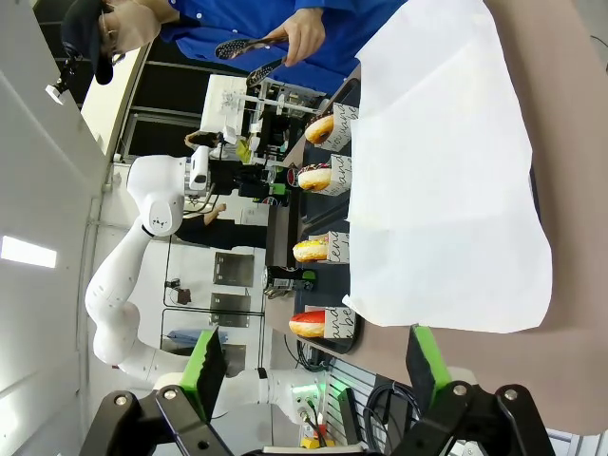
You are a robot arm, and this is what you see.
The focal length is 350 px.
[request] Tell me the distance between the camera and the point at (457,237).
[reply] Roughly 0.32m
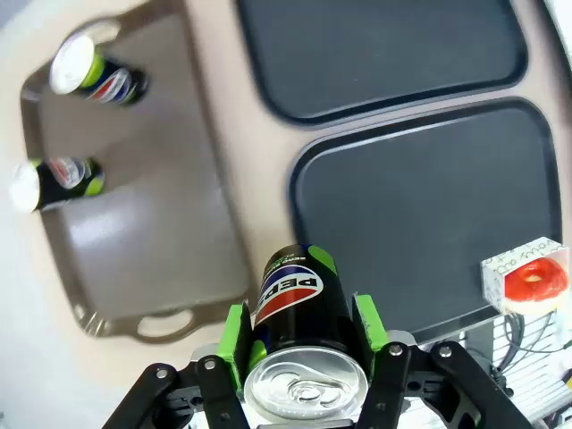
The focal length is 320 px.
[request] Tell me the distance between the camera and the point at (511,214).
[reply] Roughly 0.34m
